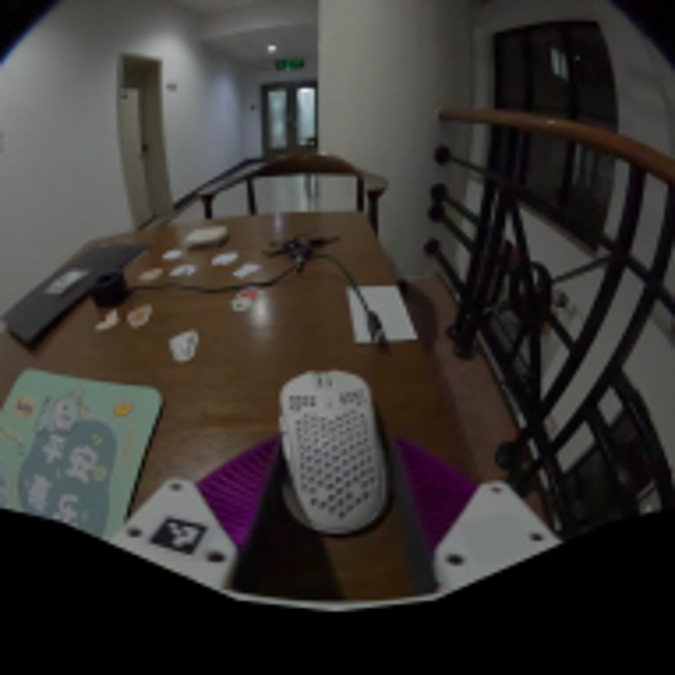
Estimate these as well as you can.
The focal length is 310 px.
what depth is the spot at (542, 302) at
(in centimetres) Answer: 64.4 cm.
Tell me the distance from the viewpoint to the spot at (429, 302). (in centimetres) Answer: Maybe 146.7 cm.
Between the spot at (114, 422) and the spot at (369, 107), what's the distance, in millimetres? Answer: Roughly 1461 mm in a straight line.
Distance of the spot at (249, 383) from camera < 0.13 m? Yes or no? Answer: No.
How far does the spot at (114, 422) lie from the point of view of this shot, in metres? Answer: About 0.203 m.
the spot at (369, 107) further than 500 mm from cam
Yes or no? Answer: Yes.
